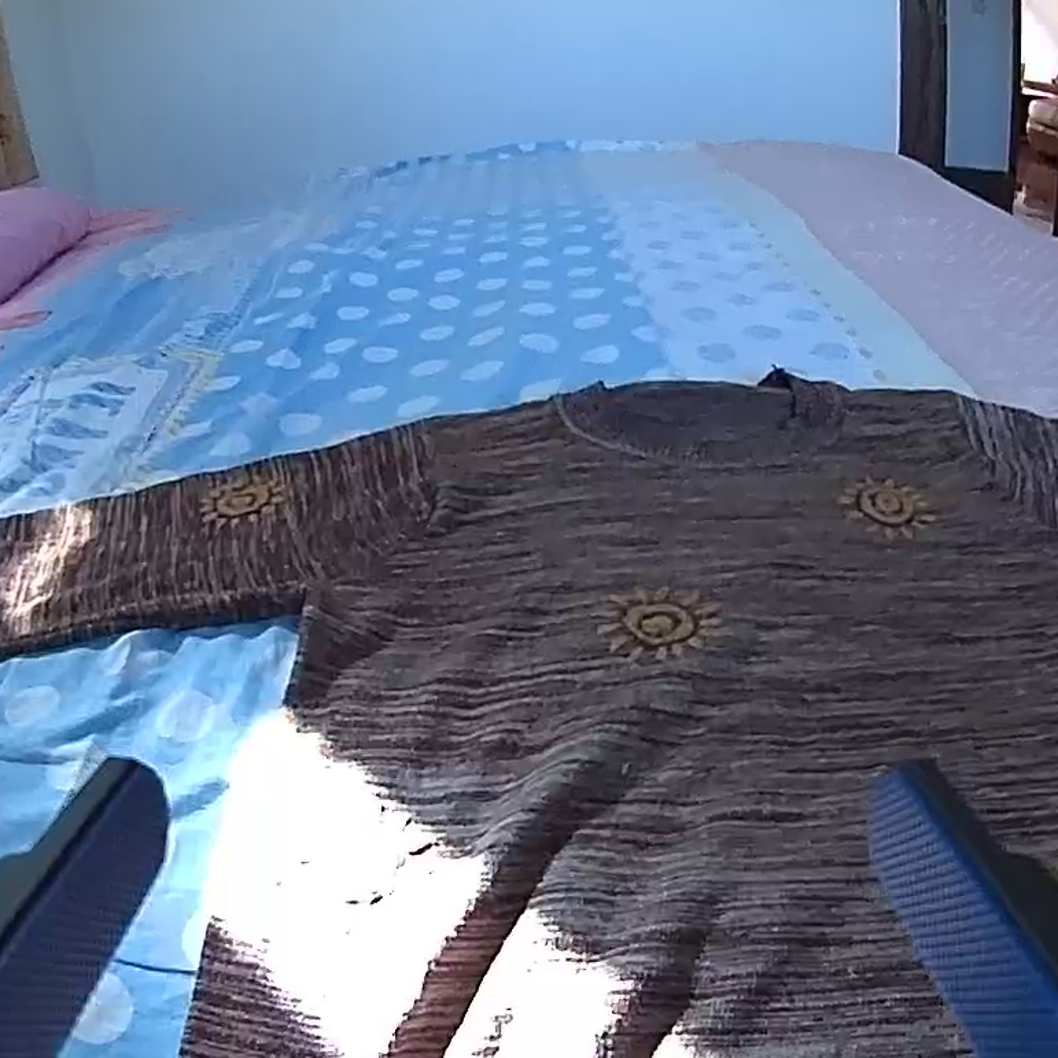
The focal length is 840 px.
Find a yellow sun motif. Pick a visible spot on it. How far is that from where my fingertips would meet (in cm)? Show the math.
Where the fingertips would meet: at (509, 744), depth ≈ 13.1 cm
Yellow sun motif: at (655, 620), depth ≈ 35.0 cm
Ahead = object depth - fingertip depth = 35.0 - 13.1 = 21.9 cm
Right of the fingertips ≈ 6.1 cm
Down from the fingertips ≈ 0.6 cm
Total distance = sqrt(ahead^2 + right^2 + down^2) = sqrt(21.9^2 + 6.1^2 + 0.6^2) = 22.7 cm
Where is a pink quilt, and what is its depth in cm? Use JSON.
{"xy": [1043, 330], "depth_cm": 60.4}
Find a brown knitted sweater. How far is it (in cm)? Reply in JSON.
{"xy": [571, 1029], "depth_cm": 21.2}
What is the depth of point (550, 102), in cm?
210.4
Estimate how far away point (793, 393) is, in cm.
49.2
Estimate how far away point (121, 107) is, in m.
2.047
